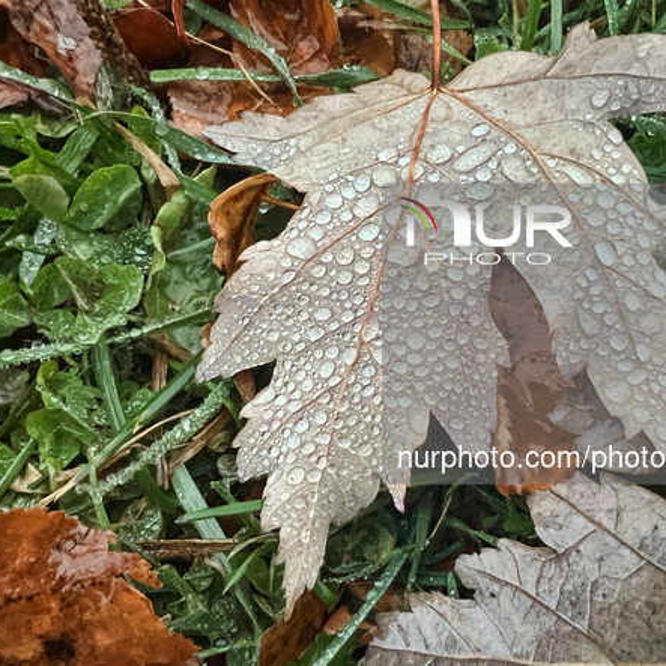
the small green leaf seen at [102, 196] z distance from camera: 17.3 centimetres
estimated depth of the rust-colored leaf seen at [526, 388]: 16.2 centimetres
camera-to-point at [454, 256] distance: 15.1 centimetres
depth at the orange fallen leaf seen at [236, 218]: 16.7 centimetres
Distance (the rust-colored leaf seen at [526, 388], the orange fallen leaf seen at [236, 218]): 6.2 centimetres
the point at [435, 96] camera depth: 16.0 centimetres
